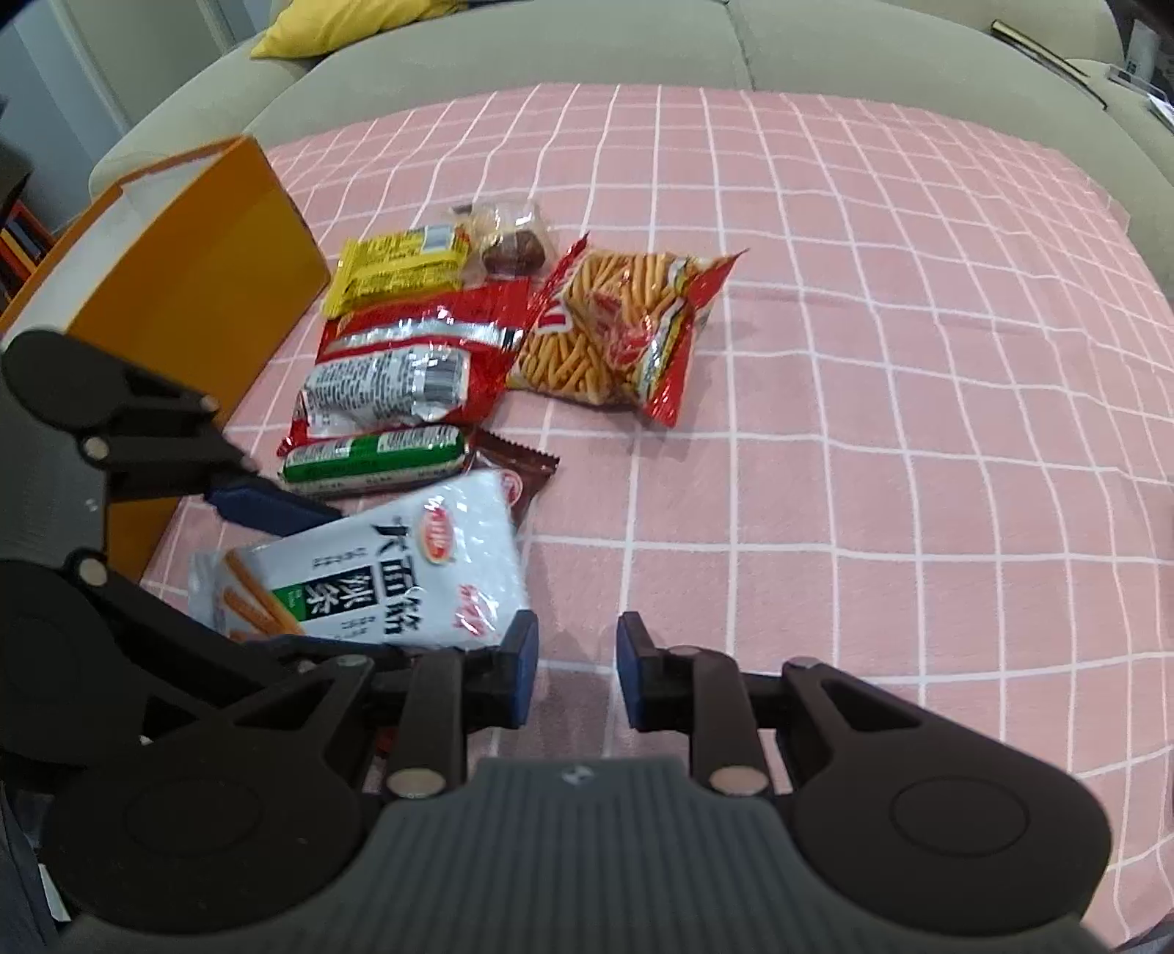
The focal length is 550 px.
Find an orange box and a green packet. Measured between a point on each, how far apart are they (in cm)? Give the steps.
Orange box: pixel (191, 279), depth ≈ 20.3 cm
Green packet: pixel (374, 455), depth ≈ 20.6 cm
Gap across the image ≈ 14.1 cm
Depth gap = 20.6 - 20.3 = 0.3 cm
Straight-line distance = sqrt(gap across the image^2 + depth gap^2) = sqrt(14.1^2 + 0.3^2) = 14.1 cm
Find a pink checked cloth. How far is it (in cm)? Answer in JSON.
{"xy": [880, 368], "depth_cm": 21.5}
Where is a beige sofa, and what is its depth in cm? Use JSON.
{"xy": [513, 44], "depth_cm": 46.5}
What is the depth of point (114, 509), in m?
0.196
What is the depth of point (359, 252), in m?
0.285
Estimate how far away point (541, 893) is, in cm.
4.0
